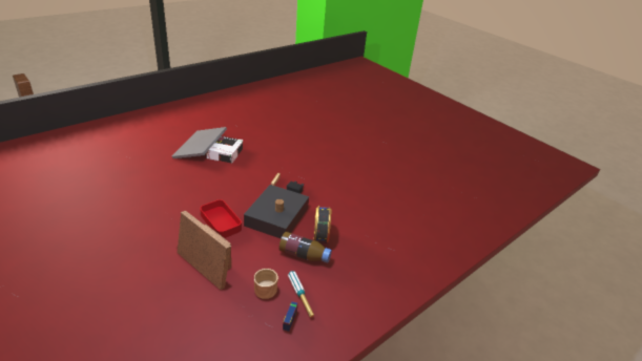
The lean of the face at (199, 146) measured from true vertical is 71 degrees.
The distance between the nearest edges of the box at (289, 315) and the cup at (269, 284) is 0.05 meters.
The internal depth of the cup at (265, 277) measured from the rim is 0.03 meters.
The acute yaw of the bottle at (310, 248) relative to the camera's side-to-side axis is 20 degrees.
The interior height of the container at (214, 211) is 0.02 meters.
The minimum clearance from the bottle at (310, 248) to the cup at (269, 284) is 0.08 meters.
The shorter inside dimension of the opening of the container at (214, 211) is 0.06 meters.
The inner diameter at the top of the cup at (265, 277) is 0.05 meters.
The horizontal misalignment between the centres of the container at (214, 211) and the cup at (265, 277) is 0.24 meters.
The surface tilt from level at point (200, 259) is 79 degrees.
